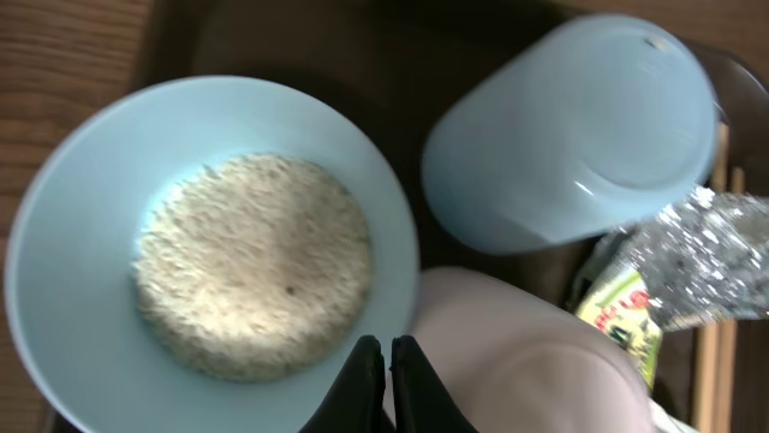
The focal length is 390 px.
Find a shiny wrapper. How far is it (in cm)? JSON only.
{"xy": [667, 260], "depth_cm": 17.0}
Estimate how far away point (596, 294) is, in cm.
17.8
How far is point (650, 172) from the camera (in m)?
0.103
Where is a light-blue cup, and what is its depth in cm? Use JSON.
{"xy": [571, 132], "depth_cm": 10.1}
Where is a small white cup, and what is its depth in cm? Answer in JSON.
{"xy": [517, 354], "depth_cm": 11.0}
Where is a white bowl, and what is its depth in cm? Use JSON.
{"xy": [72, 300], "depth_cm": 12.5}
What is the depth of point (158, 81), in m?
0.167
